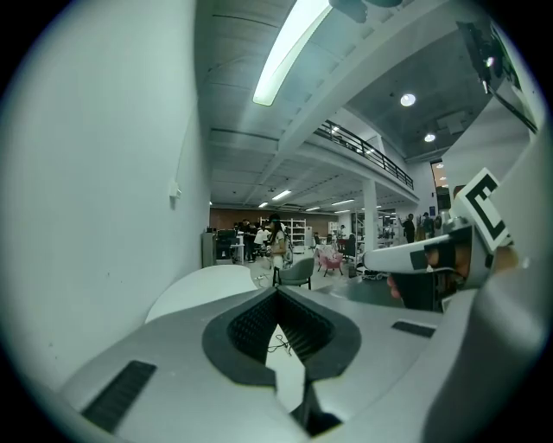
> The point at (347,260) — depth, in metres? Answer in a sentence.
The depth of the point at (347,260) is 5.01 m.
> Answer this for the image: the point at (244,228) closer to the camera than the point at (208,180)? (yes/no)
No
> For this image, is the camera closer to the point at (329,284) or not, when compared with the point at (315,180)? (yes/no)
Yes
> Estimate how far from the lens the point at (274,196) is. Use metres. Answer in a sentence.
The point at (274,196) sits 4.50 m from the camera.
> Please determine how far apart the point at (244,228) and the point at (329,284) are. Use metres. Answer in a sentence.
The actual distance between the point at (244,228) and the point at (329,284) is close to 3.42 m.
